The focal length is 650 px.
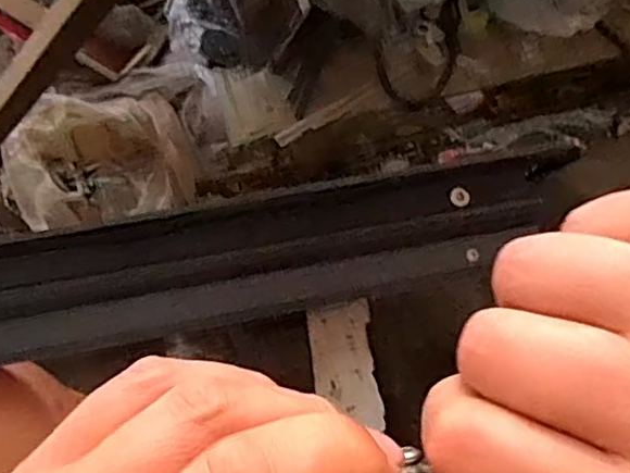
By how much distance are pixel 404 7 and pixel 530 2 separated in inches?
5.85

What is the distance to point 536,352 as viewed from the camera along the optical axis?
0.15 metres

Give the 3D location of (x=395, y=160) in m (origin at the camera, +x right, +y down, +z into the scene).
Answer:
(0.121, -0.115, 0.985)

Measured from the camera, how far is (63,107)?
0.84 meters

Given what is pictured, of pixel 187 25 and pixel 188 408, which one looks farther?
pixel 187 25

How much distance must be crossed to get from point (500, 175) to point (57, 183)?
68.4cm

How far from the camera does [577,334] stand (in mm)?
151

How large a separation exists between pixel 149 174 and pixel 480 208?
23.93 inches

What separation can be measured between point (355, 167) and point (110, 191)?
14.08 inches

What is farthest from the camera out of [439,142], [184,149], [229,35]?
[439,142]

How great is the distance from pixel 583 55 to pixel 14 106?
2.158ft

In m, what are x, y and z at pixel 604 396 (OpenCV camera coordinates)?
(0.062, 0.034, 0.142)

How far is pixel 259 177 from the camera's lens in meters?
0.96

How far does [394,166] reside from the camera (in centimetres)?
98.4

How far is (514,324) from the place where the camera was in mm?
159

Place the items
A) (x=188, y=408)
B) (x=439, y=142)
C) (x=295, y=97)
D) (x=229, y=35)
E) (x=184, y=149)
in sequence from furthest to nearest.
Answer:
(x=439, y=142)
(x=184, y=149)
(x=295, y=97)
(x=229, y=35)
(x=188, y=408)

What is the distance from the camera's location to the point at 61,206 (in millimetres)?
883

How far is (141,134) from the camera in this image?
0.86m

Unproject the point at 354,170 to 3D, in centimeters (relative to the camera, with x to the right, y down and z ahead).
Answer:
(5.9, -9.9, 96.9)

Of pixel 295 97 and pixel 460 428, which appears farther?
pixel 295 97

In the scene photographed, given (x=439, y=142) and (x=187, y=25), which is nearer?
(x=187, y=25)

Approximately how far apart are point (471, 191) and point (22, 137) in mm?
683

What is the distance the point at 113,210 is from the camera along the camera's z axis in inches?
35.48
